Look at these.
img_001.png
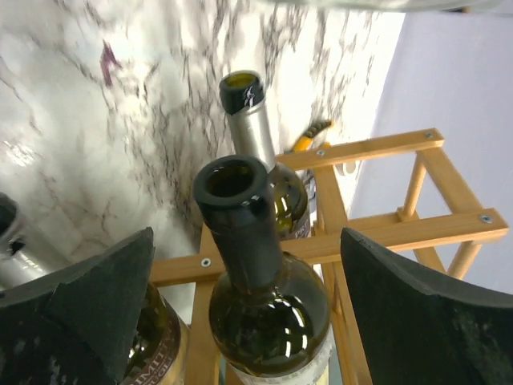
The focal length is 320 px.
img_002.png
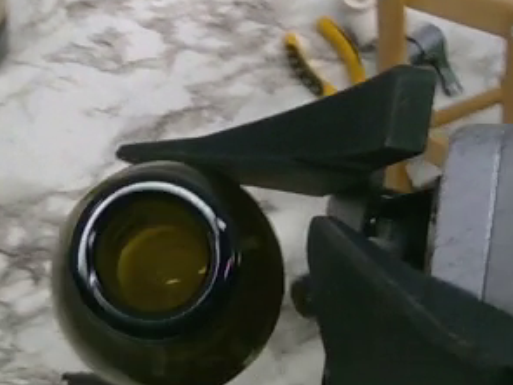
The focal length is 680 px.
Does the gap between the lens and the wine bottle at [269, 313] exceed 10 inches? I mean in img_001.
no
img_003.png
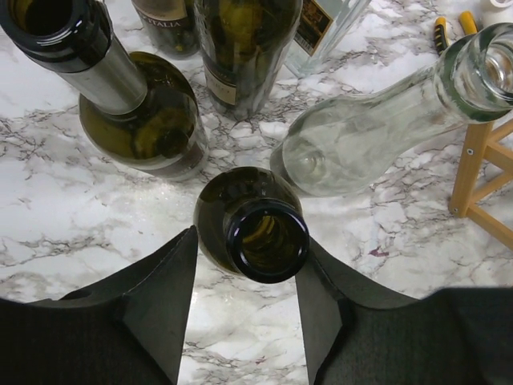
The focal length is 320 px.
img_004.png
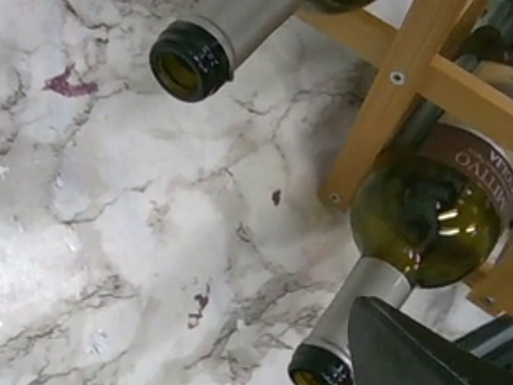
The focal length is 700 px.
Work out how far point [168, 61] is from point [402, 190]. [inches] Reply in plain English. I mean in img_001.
The distance from point [168, 61] to point [402, 190] is 21.1 inches.
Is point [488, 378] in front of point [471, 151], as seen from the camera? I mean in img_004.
yes
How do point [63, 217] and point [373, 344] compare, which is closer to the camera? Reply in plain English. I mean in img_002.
Depth-wise, of point [63, 217] and point [373, 344], the nearer is point [373, 344].
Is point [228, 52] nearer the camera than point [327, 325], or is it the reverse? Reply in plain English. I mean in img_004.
Looking at point [228, 52] and point [327, 325], the camera sits closer to point [228, 52].
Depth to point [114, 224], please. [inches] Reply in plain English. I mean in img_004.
Point [114, 224] lies at roughly 12.8 inches from the camera.
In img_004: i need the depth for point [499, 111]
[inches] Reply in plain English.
Point [499, 111] is at a depth of 13.2 inches.
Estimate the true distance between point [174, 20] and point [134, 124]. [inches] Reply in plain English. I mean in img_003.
The straight-line distance between point [174, 20] and point [134, 124] is 7.2 inches.
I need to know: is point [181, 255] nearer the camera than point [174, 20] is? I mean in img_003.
yes
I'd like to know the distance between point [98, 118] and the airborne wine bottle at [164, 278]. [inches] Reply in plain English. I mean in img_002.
From point [98, 118] to the airborne wine bottle at [164, 278] it is 13.5 inches.
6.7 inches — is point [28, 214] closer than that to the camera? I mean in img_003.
no
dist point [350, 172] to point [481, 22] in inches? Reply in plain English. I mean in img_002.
Between point [350, 172] and point [481, 22], the distance is 9.4 inches.
